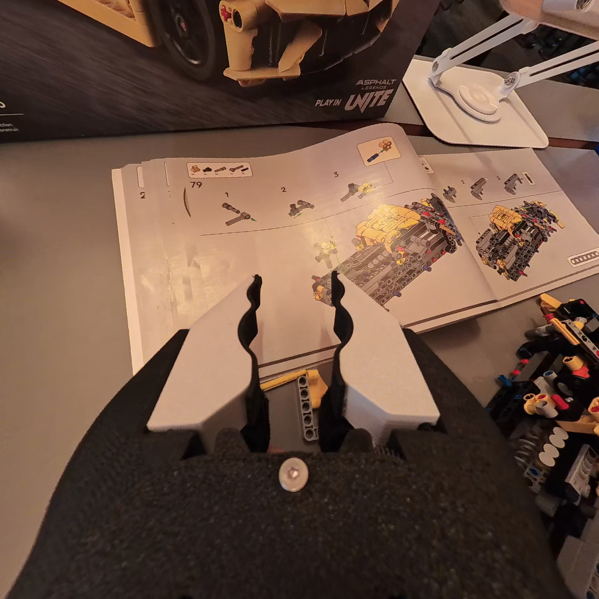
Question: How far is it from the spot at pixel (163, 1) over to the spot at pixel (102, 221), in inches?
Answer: 5.6 inches

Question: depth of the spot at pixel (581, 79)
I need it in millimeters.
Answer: 2143 millimeters

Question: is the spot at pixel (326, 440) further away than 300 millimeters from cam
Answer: No

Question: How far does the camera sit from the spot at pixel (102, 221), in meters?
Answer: 0.183 meters

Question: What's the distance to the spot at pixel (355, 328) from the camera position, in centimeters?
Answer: 9.3 centimeters

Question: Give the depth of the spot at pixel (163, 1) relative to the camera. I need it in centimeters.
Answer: 15.4 centimeters

